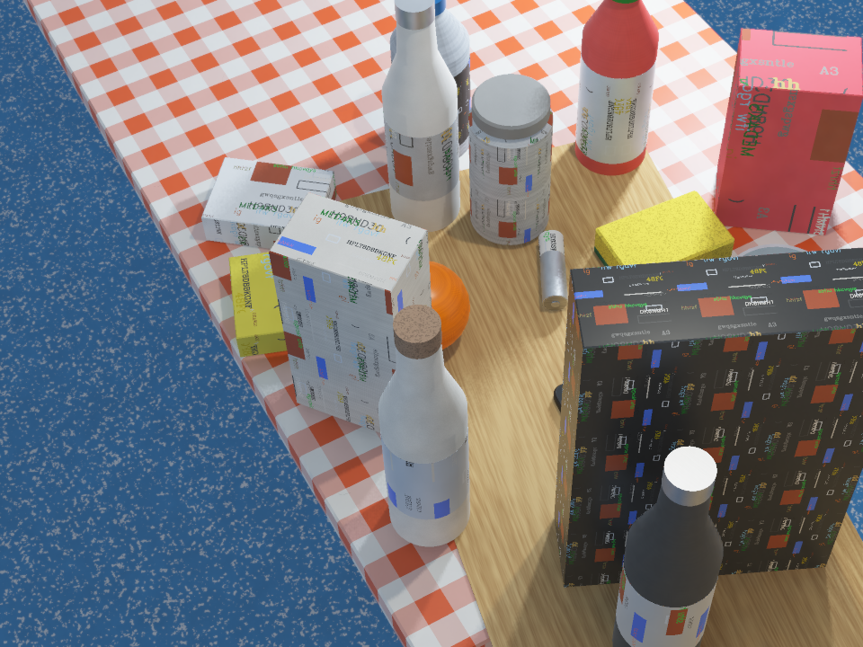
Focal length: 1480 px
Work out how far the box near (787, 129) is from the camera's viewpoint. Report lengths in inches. About 45.8 inches from the camera.
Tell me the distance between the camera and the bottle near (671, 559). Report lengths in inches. Close to 35.2 inches.
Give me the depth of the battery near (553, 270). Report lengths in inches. The camera is 47.7 inches from the battery near (553, 270).
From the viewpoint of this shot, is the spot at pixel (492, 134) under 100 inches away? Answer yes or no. yes
